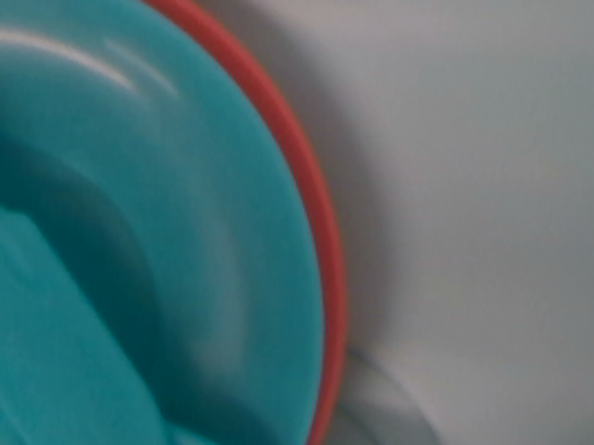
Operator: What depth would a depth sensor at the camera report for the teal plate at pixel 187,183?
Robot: approximately 7.3 inches
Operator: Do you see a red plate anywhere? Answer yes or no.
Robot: yes
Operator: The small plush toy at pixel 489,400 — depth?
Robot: not in frame
